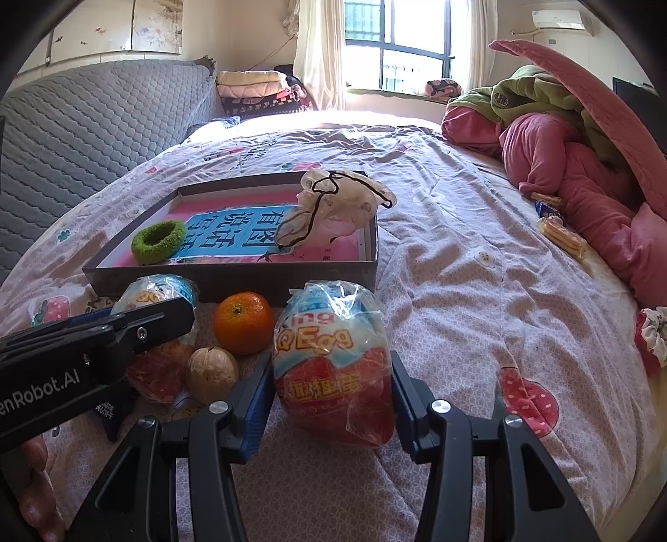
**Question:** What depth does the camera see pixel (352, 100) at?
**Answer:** 2143 millimetres

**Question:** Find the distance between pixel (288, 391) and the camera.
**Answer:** 89 millimetres

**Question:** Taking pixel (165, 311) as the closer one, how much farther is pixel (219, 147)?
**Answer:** 505 millimetres

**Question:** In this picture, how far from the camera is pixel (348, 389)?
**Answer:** 87 millimetres

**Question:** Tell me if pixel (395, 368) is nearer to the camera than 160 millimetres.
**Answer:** Yep

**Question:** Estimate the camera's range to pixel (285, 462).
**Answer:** 103 millimetres

